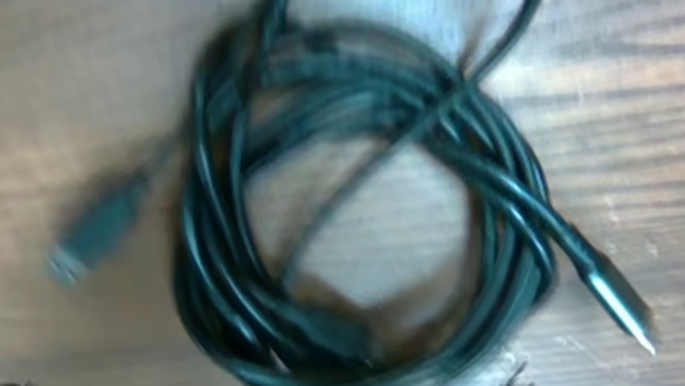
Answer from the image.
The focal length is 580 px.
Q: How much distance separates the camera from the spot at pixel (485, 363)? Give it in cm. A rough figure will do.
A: 20cm
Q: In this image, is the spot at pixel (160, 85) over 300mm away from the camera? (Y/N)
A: N
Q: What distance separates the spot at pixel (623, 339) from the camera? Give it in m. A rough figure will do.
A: 0.20m
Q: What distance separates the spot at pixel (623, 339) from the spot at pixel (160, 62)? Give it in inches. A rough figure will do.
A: 7in
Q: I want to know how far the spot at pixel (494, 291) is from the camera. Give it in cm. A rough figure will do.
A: 19cm
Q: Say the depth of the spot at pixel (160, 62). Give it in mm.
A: 174mm
